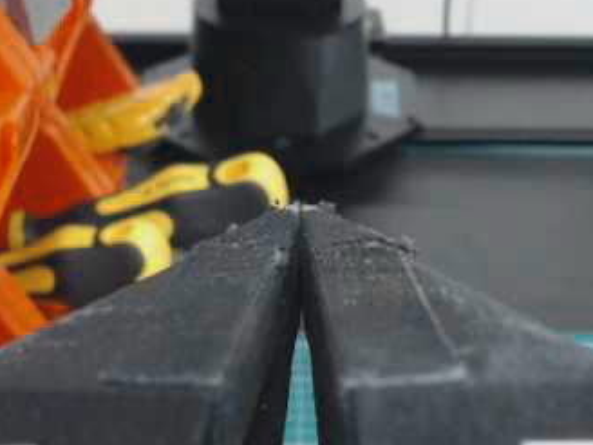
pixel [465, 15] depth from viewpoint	220.0 cm.
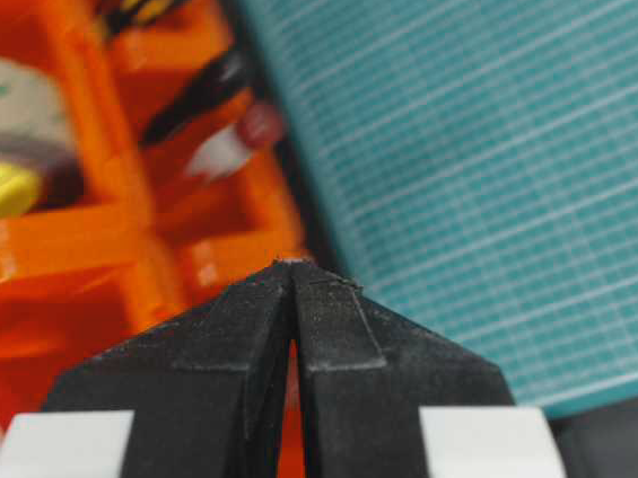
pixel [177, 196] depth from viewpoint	34.0 cm.
